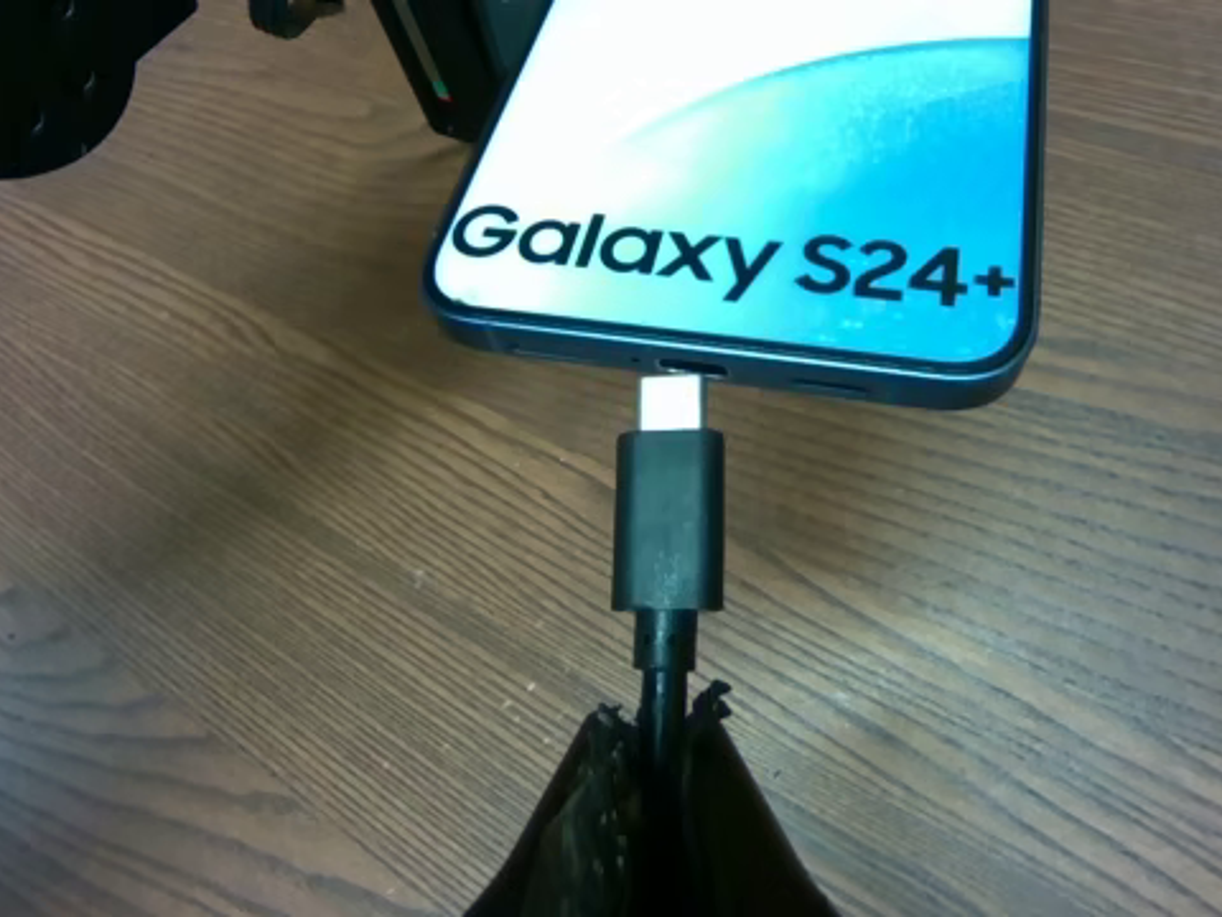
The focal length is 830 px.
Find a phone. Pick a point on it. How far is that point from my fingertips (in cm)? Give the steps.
Where the fingertips would meet: pixel (673, 758), depth ≈ 9.5 cm
Phone: pixel (742, 215), depth ≈ 10.3 cm
Ahead = object depth − fingertip depth = 10.3 − 9.5 = 0.8 cm
Right of the fingertips ≈ 0.9 cm
Down from the fingertips ≈ -6.5 cm
Straight-line distance = √(ahead² + right² + down²) = √(0.8² + 0.9² + (-6.5)²) = 6.6 cm
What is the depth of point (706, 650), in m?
0.293
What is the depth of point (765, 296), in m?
0.098
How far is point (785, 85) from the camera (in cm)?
11.1
